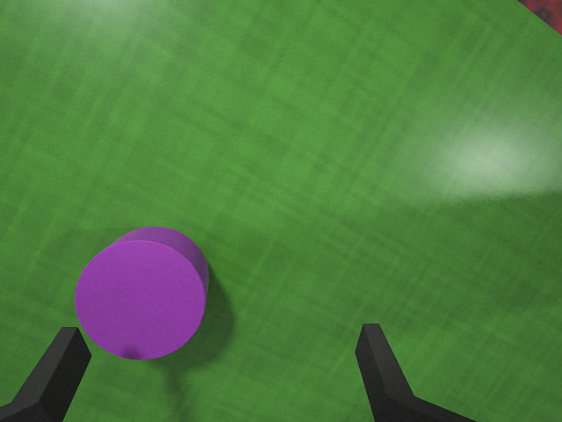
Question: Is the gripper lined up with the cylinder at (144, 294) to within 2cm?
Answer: no

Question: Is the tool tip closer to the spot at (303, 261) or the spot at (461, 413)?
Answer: the spot at (303, 261)

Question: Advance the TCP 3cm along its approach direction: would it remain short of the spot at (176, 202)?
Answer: yes

